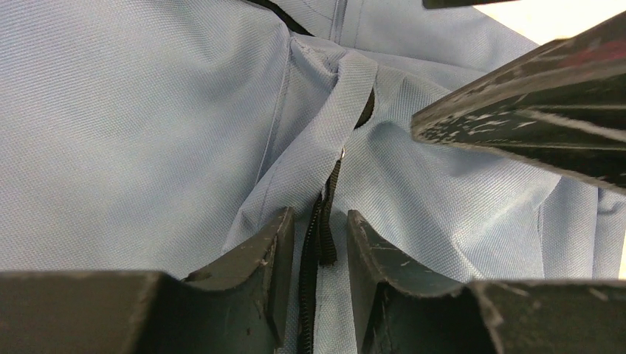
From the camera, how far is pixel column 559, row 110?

8.9 centimeters

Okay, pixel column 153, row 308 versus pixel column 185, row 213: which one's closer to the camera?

pixel column 153, row 308

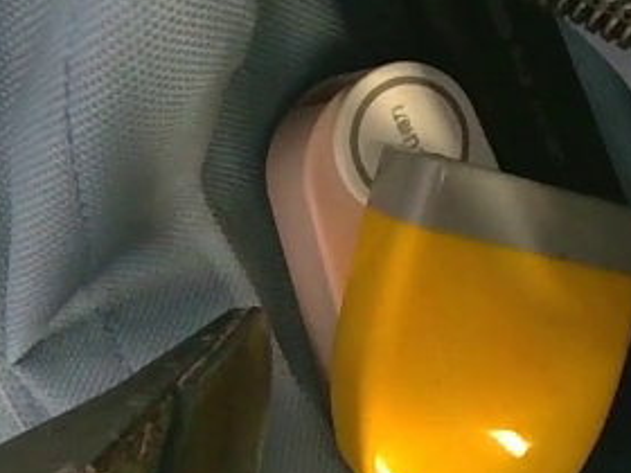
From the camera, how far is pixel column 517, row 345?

12.9 centimeters

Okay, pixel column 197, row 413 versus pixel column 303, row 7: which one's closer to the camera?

pixel column 197, row 413

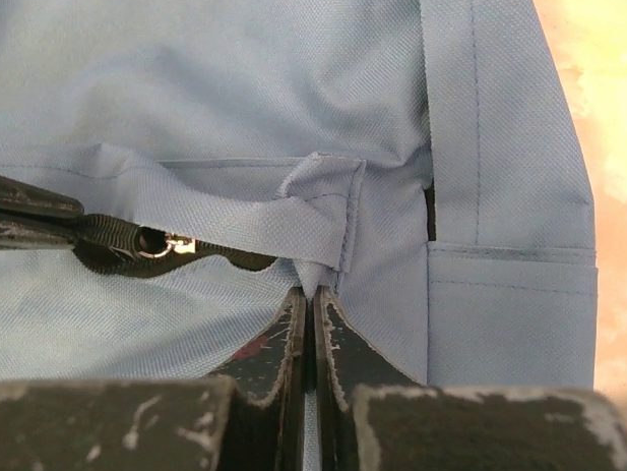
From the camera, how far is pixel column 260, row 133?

18.1 centimeters

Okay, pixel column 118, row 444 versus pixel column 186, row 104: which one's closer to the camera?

pixel column 118, row 444

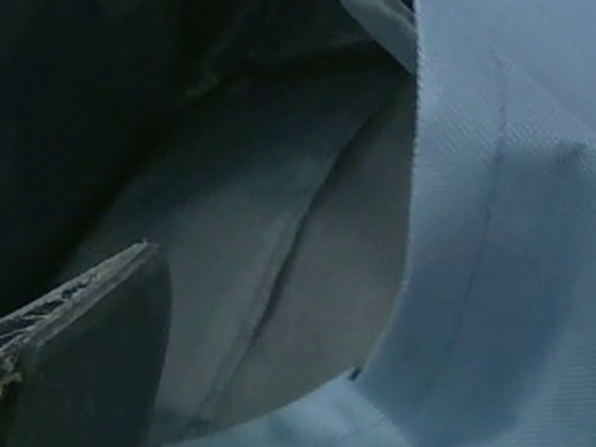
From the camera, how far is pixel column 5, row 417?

9.7 centimeters

